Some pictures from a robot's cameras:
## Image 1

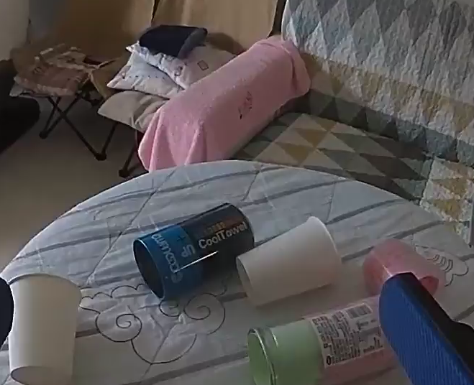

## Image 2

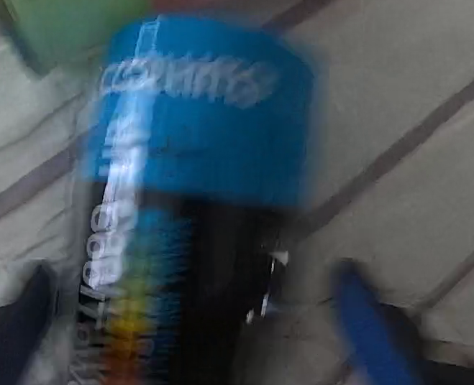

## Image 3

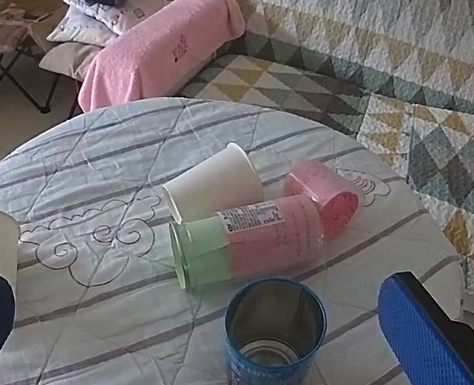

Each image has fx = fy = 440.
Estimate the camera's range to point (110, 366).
34.6 cm
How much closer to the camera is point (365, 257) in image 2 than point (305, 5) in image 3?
114.4 cm
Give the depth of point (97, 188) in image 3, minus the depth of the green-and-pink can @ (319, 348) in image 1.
16.8 cm
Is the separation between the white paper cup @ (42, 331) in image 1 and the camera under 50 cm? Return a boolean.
True
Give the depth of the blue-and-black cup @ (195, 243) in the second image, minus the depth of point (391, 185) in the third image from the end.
-106.7 cm
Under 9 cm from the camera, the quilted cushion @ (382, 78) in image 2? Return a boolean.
False
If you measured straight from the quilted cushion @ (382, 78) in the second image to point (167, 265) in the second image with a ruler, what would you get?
12.1 cm
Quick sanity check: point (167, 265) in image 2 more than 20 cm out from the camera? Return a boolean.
False
